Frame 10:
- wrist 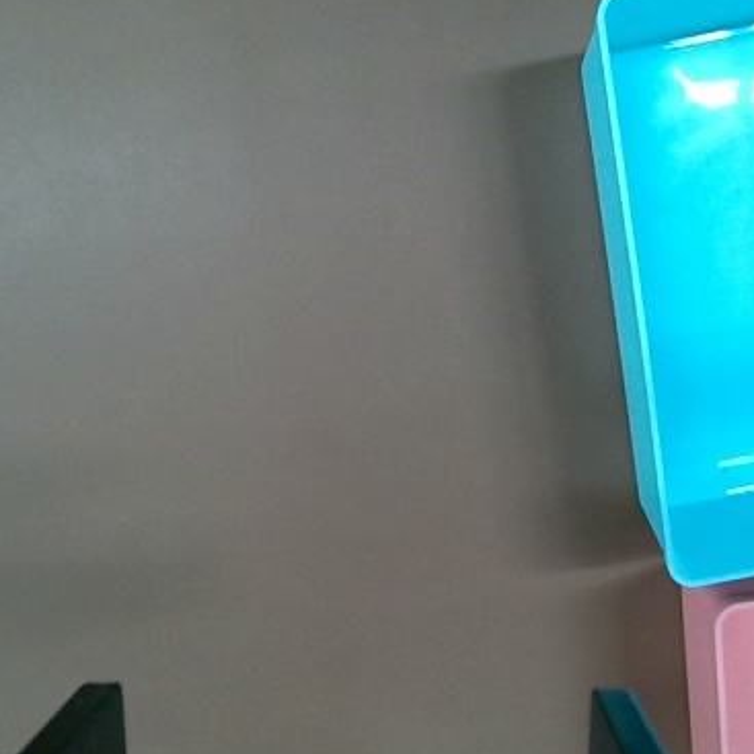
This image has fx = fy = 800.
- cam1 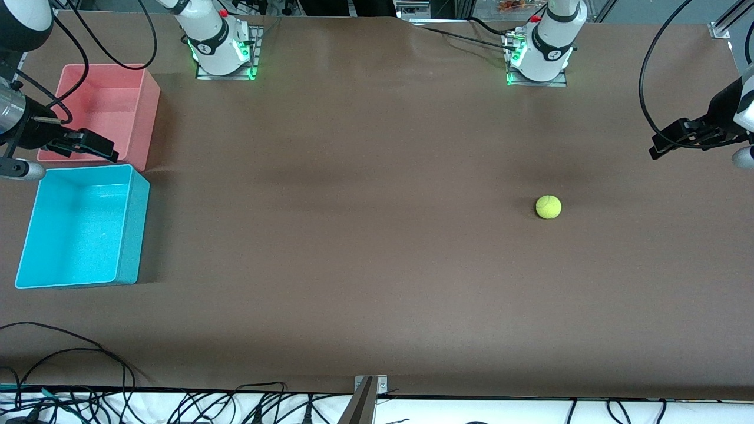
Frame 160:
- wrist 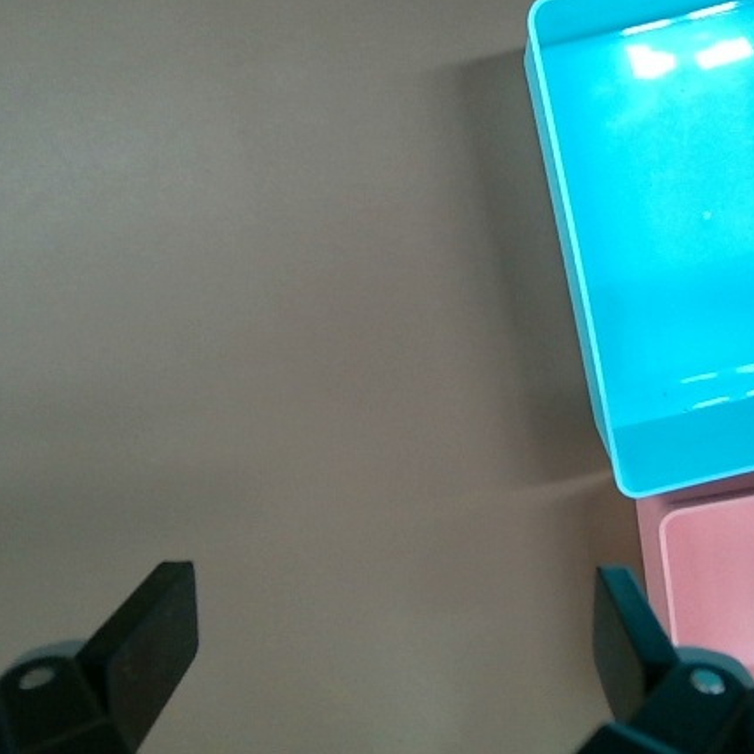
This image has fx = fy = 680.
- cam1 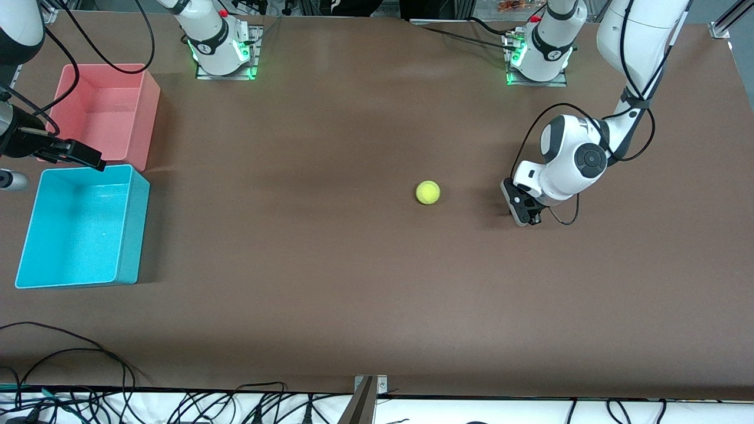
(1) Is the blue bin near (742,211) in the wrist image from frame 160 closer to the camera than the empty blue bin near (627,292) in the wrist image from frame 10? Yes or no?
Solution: no
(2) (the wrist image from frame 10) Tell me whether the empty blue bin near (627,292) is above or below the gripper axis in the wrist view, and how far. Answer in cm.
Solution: 9.7 centimeters up
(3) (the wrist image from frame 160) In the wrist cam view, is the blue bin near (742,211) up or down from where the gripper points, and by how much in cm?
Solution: 11.2 centimeters up
